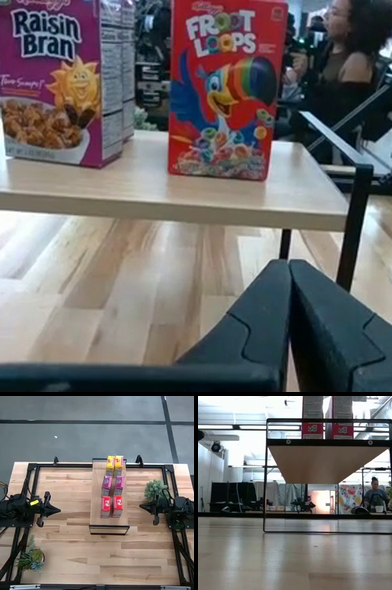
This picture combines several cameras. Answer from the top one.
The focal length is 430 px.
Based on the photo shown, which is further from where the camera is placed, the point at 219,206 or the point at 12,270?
the point at 12,270

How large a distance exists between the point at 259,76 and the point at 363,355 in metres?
0.250

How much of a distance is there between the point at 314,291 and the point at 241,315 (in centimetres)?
1.9

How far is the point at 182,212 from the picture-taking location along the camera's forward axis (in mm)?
268

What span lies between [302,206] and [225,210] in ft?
0.169

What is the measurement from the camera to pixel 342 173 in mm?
803

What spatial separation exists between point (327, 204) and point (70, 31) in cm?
19.8

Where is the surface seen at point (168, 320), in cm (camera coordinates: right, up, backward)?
(-2.5, -11.5, -40.1)

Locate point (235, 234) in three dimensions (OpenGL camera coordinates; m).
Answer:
(0.055, -0.052, -0.583)

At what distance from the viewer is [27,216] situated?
0.605m

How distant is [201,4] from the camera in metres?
0.276

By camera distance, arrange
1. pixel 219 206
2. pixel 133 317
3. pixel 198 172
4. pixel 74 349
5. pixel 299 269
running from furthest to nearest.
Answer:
1. pixel 133 317
2. pixel 74 349
3. pixel 198 172
4. pixel 219 206
5. pixel 299 269

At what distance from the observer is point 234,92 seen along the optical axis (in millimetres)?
291

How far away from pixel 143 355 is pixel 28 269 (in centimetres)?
18.8

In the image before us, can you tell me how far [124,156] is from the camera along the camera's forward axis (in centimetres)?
36.3

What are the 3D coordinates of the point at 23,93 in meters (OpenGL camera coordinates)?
(-0.111, 0.066, -0.297)

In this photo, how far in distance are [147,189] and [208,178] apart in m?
0.050

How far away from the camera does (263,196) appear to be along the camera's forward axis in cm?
29.1

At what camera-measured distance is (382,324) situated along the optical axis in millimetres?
66

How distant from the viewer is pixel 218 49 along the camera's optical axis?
0.929ft

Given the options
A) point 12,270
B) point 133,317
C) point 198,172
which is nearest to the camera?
point 198,172

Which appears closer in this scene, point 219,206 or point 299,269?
point 299,269

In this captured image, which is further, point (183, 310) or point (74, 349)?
point (183, 310)
